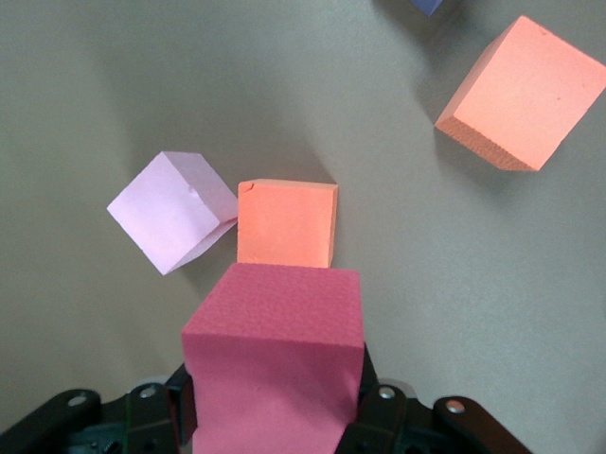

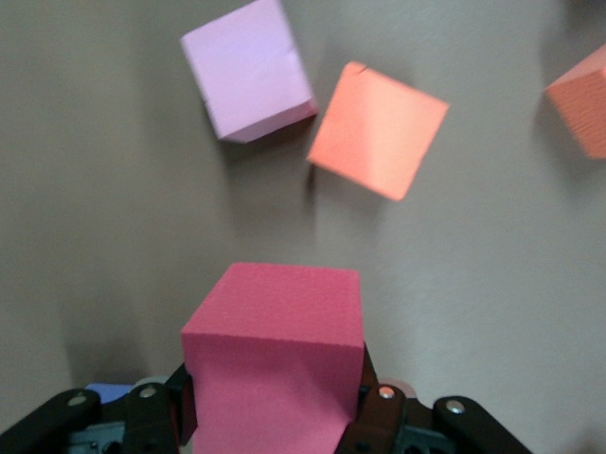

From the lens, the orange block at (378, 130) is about 21.0 cm away.
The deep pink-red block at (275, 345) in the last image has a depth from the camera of 11.5 cm.
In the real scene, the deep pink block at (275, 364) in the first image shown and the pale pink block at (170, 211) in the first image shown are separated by 16.2 cm, point to point.
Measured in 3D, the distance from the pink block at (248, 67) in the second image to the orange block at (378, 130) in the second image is 8.3 cm.
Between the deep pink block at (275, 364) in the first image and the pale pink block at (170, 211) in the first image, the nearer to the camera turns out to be the deep pink block.
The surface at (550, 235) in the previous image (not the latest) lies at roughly 27.0 cm from the camera.
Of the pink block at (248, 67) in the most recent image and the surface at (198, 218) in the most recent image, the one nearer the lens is the pink block at (248, 67) in the most recent image.
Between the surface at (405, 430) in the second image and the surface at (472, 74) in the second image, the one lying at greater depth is the surface at (472, 74) in the second image.
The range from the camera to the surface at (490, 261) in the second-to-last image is 27.9 cm.
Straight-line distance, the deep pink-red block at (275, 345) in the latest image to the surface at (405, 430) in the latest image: 4.4 cm.
